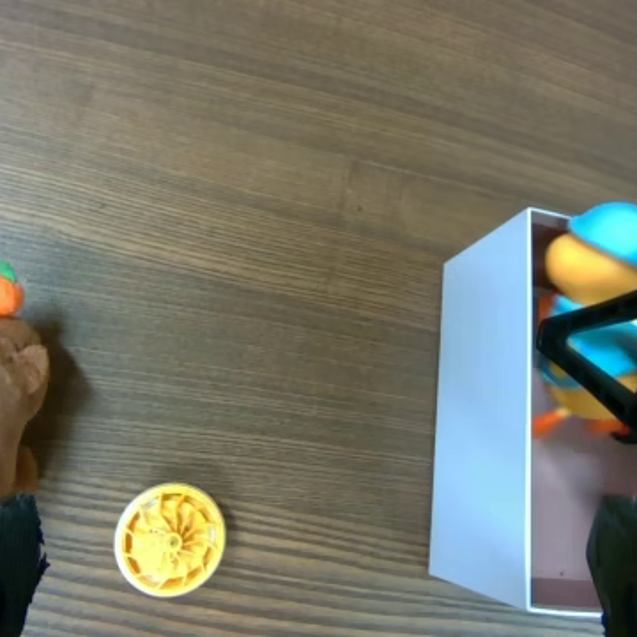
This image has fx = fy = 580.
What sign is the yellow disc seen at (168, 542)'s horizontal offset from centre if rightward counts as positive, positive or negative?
negative
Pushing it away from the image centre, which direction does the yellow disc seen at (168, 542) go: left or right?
left
